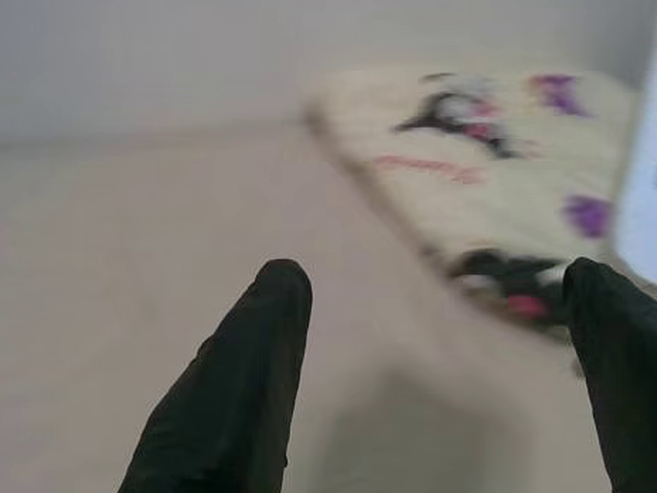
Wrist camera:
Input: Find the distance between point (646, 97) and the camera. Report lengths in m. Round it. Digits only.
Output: 0.16
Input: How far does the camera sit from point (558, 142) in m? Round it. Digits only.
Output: 0.91
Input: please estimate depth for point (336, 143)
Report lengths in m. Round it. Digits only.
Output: 0.87
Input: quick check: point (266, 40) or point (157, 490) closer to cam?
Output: point (157, 490)
